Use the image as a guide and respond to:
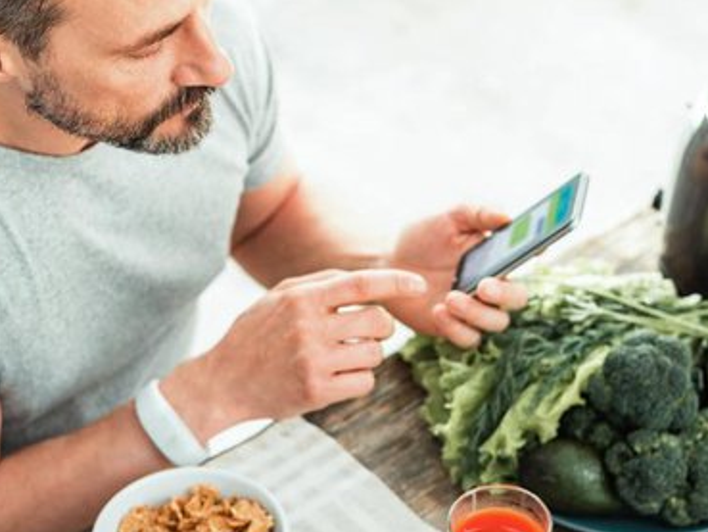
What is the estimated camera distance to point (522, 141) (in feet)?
10.7

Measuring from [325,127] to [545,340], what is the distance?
2.01 meters

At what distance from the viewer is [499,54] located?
355 cm

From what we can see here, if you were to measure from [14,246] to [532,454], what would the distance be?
0.55 m

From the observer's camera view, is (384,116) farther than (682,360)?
Yes

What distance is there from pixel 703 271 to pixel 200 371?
55cm

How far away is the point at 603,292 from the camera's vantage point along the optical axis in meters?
1.41

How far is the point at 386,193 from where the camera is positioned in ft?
10.2

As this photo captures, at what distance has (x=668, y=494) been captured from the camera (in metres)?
1.27

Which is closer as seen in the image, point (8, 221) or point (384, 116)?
point (8, 221)

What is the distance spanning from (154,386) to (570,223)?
0.44m

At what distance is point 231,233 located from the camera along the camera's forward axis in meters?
1.80

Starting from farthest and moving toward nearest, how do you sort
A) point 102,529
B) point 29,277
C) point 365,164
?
point 365,164 → point 29,277 → point 102,529

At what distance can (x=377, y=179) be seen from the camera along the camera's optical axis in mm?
3141

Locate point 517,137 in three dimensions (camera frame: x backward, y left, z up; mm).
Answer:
(-3283, -375, 295)

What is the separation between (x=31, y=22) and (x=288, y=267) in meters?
0.57

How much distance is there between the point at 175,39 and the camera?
136 centimetres

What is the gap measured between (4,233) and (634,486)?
2.15 feet

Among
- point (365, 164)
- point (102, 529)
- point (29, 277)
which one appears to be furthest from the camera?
point (365, 164)

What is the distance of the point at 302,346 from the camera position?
1.36 metres

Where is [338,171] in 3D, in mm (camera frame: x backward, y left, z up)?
(-3162, 34, 208)

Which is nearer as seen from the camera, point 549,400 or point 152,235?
point 549,400

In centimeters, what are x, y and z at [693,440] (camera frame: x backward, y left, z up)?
(-128, -30, -16)
